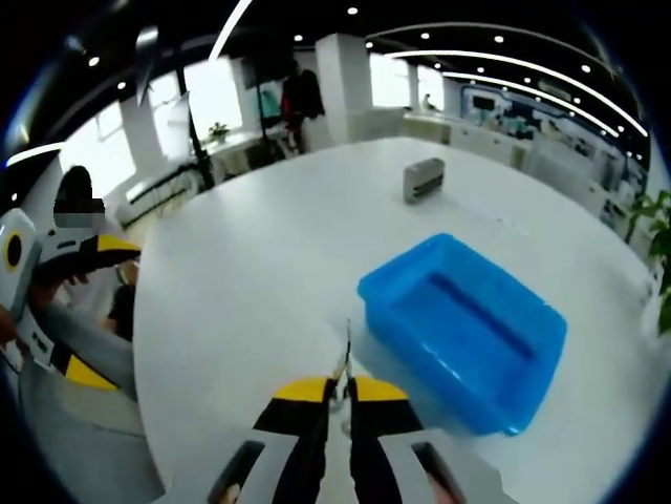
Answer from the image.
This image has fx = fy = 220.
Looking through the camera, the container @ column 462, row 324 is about 19.1 centimeters away.
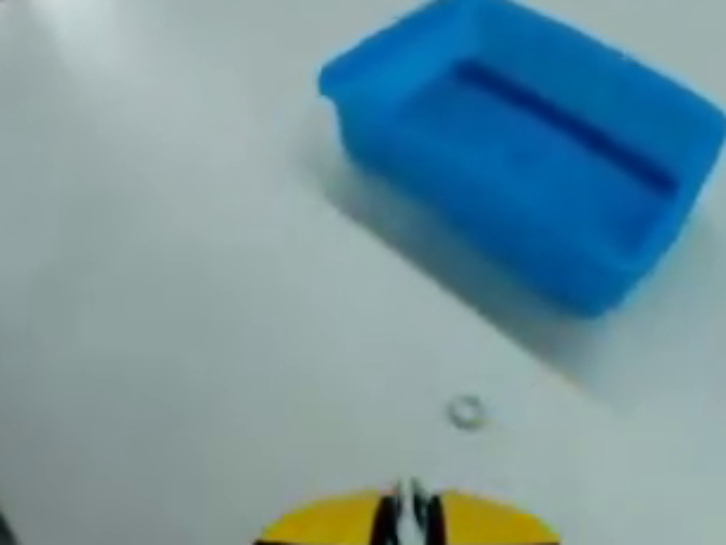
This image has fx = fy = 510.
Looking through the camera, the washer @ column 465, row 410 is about 19.3 centimeters away.
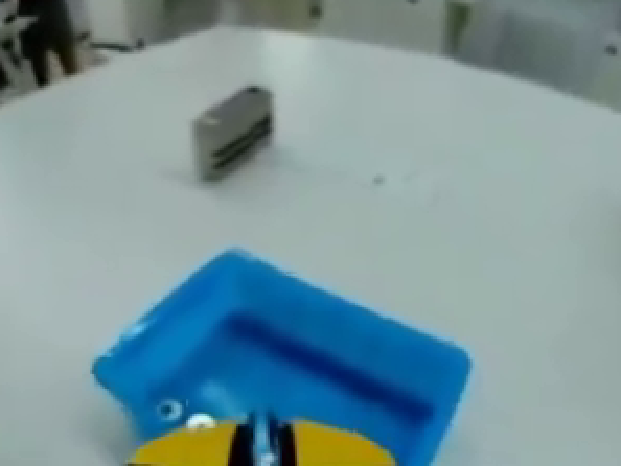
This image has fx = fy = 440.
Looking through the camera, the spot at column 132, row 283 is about 33.4 centimeters away.
